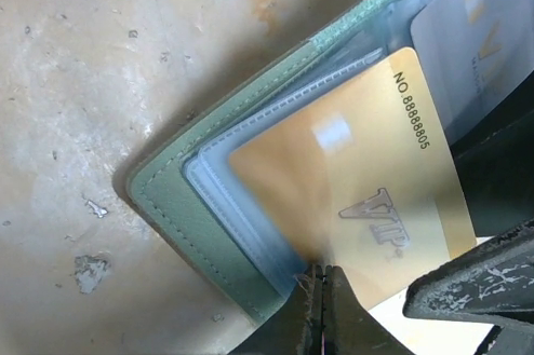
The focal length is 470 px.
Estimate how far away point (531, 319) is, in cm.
13.3
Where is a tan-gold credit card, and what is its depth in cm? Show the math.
Location: (345, 173)
Edges: (286, 239), (445, 142)
Apparent size = sqrt((445 - 286)^2 + (239 - 142)^2) = 186 px
Real size: about 5.3 cm
Distance from the camera = focal length * real size / apparent size = 470 * 5.3 / 186 = 13.4 cm
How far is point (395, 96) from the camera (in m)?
0.12
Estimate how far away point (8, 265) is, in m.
0.09
